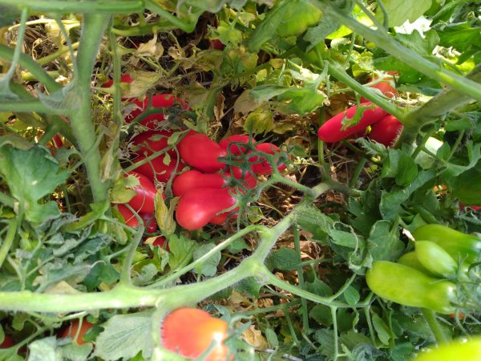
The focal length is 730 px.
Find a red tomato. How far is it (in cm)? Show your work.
Position in the image: (337, 124)
Endpoints: (317, 135), (384, 110)
Apparent size = √((384 - 317)² + (135 - 110)²) = 72 px
True size ≈ 7.5 cm
Depth = focal length · true size / apparent size = 730 · 7.5 / 72 = 76.0 cm
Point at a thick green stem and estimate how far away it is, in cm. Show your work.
Position in the image: (84, 97)
Endpoints: (84, 4), (95, 201)
Apparent size = √((95 - 84)² + (201 - 4)²) = 197 px
True size ≈ 15.6 cm
Depth = focal length · true size / apparent size = 730 · 15.6 / 197 = 57.8 cm
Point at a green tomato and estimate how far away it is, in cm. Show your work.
Position in the image: (410, 287)
Endpoints: (366, 273), (454, 301)
Apparent size = √((454 - 366)² + (301 - 273)²) = 92 px
True size ≈ 8.1 cm
Depth = focal length · true size / apparent size = 730 · 8.1 / 92 = 64.3 cm
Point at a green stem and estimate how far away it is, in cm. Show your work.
Position in the image: (434, 326)
Endpoints: (424, 308), (444, 342)
Apparent size = √((444 - 424)² + (342 - 308)²) = 39 px
True size ≈ 3.6 cm
Depth = focal length · true size / apparent size = 730 · 3.6 / 39 = 67.4 cm
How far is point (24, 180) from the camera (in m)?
0.579
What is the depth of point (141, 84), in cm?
66.9
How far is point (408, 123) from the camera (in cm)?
70.4
